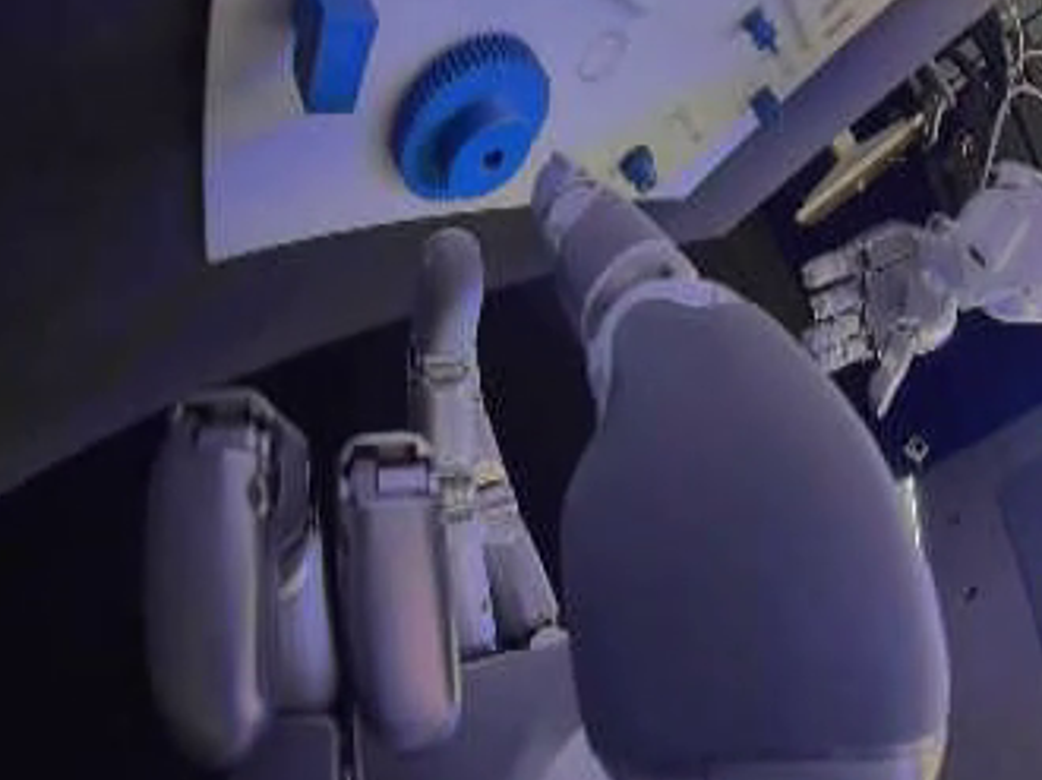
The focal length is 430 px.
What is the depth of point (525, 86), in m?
0.13
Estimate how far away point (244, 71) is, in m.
0.08
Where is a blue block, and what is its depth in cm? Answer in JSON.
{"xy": [336, 20], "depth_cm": 6.3}
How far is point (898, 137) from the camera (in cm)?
114.3
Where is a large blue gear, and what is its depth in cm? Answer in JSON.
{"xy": [468, 127], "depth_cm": 12.7}
